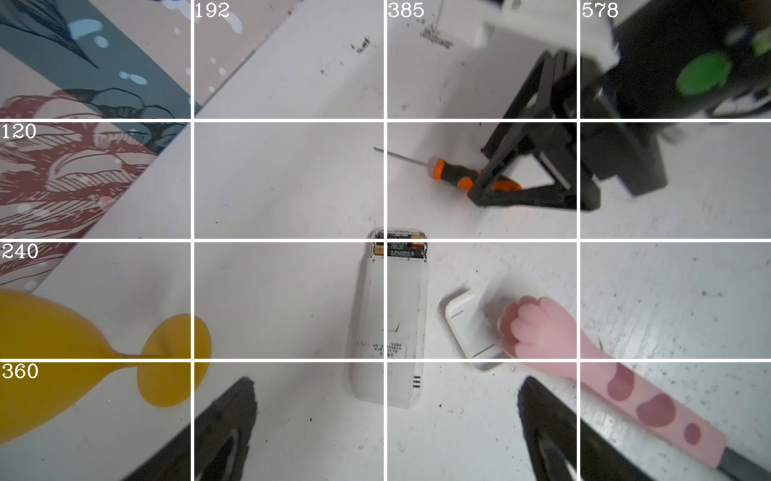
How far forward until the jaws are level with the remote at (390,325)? about 10.3 centimeters
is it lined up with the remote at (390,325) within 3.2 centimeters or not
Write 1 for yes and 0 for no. 0
